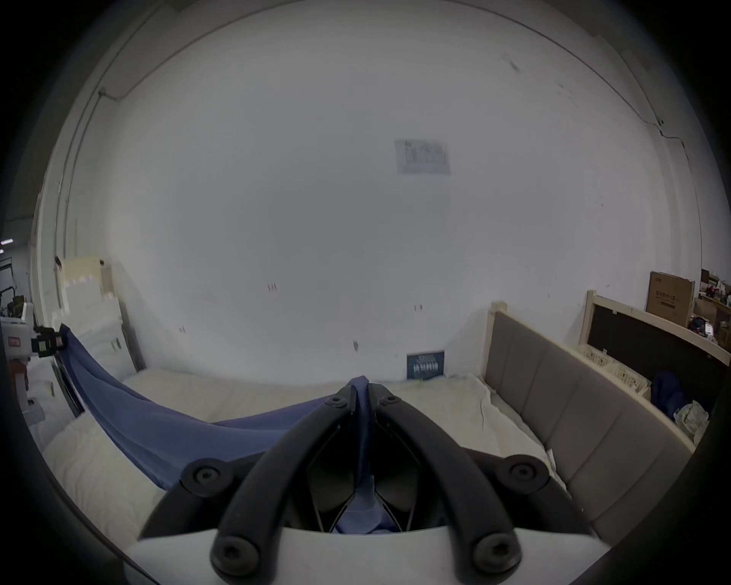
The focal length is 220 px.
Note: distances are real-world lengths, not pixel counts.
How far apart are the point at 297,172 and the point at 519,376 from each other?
3.571ft

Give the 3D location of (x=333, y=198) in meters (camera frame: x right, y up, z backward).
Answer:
(-0.124, 0.364, -0.780)

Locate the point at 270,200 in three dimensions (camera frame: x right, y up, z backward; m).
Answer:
(-0.392, 0.378, -0.781)

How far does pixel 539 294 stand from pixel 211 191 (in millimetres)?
1642

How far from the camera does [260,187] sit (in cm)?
76.8

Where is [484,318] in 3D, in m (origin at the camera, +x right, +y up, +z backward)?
(0.528, -0.113, -0.868)

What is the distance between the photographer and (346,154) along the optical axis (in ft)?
2.432

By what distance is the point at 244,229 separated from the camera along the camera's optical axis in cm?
80.6

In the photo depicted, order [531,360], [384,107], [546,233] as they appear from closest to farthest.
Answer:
[531,360] → [384,107] → [546,233]

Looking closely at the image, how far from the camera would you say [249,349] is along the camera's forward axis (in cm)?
92.1

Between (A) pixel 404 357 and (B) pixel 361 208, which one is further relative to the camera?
(A) pixel 404 357

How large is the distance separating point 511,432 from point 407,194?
0.899 metres

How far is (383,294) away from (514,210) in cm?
70.0

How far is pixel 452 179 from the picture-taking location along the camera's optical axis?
29.70 inches

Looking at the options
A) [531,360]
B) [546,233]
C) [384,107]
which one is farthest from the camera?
[546,233]

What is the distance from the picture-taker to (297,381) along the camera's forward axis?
94.7 cm

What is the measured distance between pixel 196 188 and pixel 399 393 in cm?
133.0

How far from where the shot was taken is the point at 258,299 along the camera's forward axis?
0.868m

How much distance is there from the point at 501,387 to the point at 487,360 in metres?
0.153

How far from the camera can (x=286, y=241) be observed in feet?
2.676

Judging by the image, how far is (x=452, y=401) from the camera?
704mm

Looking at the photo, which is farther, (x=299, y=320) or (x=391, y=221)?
(x=299, y=320)
